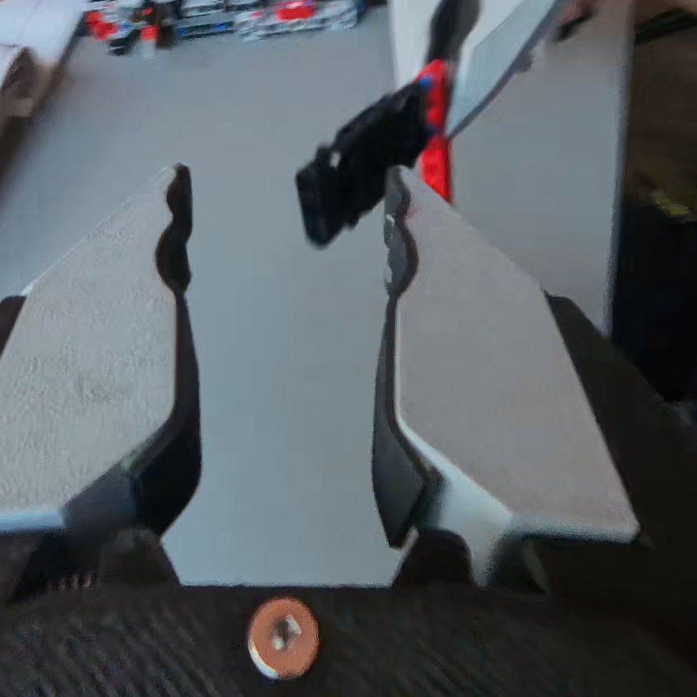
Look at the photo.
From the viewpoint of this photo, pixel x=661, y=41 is 1296 millimetres away.
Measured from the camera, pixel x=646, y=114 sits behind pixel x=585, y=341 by 1126 millimetres.
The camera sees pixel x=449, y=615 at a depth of 58 millimetres.
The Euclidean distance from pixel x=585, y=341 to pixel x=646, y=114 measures 1361 millimetres.
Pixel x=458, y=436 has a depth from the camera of 77 millimetres.
